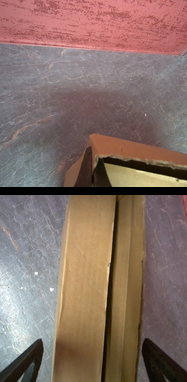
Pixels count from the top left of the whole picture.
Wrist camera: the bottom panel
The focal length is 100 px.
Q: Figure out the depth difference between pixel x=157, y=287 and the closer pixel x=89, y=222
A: 0.220 metres
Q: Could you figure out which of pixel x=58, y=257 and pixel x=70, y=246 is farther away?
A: pixel x=58, y=257
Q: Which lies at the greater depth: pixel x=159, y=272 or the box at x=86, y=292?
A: pixel x=159, y=272
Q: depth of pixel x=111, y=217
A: 0.117 metres
